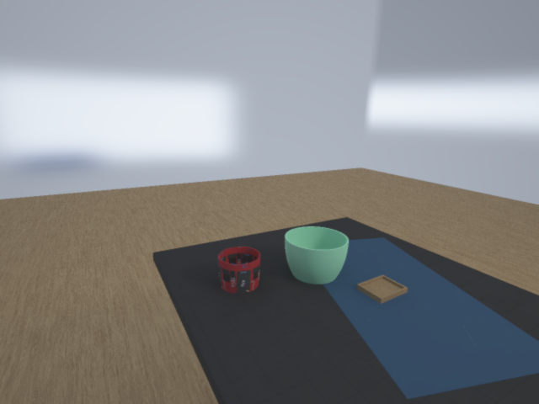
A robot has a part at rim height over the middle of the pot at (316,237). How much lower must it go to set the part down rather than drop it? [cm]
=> About 10.2 centimeters
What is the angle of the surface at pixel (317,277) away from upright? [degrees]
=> About 20 degrees
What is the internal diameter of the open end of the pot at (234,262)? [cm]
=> About 10.0 centimeters
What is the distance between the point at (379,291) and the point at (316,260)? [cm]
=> About 17.4 centimeters
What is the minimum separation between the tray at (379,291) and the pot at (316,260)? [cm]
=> About 5.4 centimeters
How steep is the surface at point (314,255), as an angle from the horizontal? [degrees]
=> About 88 degrees
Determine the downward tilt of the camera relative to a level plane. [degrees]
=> About 16 degrees
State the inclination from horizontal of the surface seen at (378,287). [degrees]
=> About 0 degrees
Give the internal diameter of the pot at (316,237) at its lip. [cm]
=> About 16.0 centimeters
